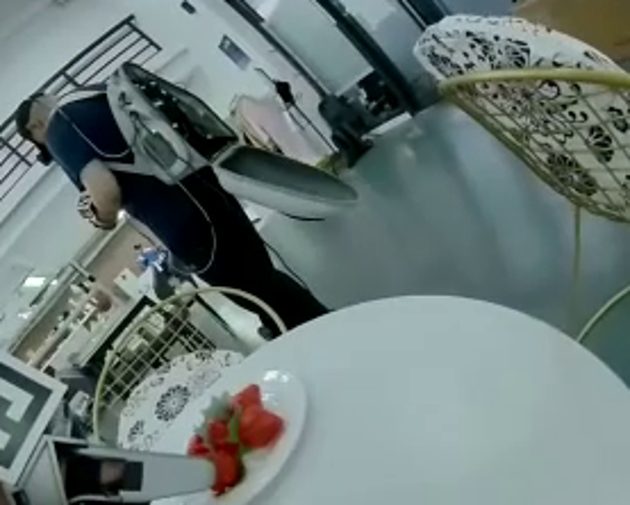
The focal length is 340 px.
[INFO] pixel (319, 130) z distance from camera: 4.60 meters
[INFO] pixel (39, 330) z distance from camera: 3.30 meters
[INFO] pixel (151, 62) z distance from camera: 4.52 meters
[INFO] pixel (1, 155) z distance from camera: 3.32 meters
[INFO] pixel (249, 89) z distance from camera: 4.38 meters
